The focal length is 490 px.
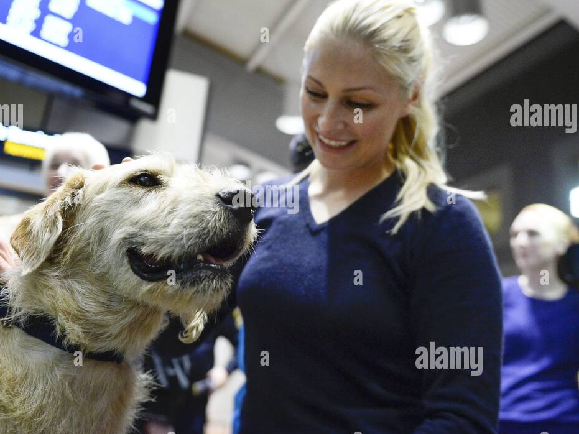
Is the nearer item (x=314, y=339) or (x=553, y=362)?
(x=314, y=339)

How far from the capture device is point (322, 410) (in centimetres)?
74

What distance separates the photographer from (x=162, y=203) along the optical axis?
76 cm

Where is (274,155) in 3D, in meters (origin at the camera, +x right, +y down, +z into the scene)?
(-0.06, -0.23, 1.85)

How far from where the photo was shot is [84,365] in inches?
26.3

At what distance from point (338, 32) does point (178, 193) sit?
1.21 ft

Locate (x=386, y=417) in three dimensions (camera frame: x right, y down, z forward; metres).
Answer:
(0.14, 0.29, 0.71)

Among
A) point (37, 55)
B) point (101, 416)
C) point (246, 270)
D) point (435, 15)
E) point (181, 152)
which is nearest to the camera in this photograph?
point (101, 416)

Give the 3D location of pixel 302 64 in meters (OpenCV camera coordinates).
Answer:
(0.02, -0.29, 0.94)

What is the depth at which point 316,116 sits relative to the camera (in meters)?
0.84

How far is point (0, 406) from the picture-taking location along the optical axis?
0.59 meters

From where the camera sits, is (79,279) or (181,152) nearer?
(79,279)

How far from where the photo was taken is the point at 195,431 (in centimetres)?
195

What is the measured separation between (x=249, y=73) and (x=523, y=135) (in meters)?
1.08

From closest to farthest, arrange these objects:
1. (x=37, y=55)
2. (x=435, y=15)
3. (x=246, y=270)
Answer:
(x=246, y=270) → (x=37, y=55) → (x=435, y=15)

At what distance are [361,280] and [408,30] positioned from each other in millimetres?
426

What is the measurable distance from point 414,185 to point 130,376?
0.55 meters

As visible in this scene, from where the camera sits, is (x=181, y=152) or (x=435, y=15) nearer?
(x=181, y=152)

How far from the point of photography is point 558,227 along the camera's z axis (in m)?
1.38

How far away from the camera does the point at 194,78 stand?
2.24 meters

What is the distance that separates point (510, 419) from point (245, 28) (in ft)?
5.74

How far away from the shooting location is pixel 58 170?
92 cm

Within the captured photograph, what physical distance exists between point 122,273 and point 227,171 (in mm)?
305
